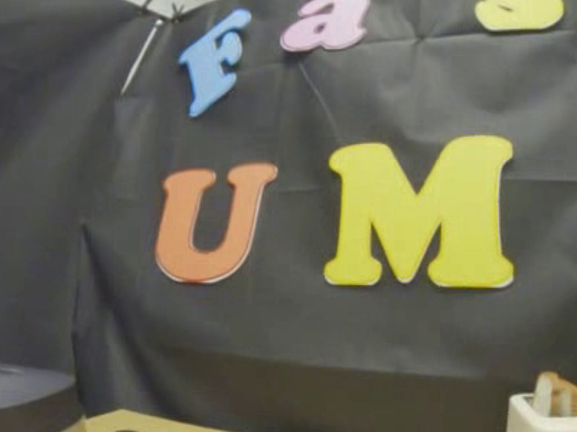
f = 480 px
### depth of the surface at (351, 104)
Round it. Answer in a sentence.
The surface at (351, 104) lies at roughly 99 cm from the camera.

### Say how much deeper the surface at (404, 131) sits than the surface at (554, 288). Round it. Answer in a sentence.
Along the optical axis, the surface at (404, 131) lies beyond the surface at (554, 288) by 24 cm.

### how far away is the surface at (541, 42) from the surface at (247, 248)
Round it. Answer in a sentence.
The real-world distance between the surface at (247, 248) and the surface at (541, 42) is approximately 77 cm.

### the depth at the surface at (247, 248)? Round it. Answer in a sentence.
The surface at (247, 248) appears at a camera distance of 100 cm.

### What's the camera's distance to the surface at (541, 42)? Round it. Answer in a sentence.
Looking through the camera, the surface at (541, 42) is about 81 cm away.

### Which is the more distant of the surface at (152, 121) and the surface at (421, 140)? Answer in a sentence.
Out of the surface at (152, 121) and the surface at (421, 140), the one further from the camera is the surface at (152, 121).

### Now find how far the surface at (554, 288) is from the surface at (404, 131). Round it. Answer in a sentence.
Measured in 3D, the distance from the surface at (404, 131) to the surface at (554, 288) is 44 cm.

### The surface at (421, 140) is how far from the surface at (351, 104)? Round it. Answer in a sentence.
The segment joining the surface at (351, 104) and the surface at (421, 140) has a length of 20 cm.

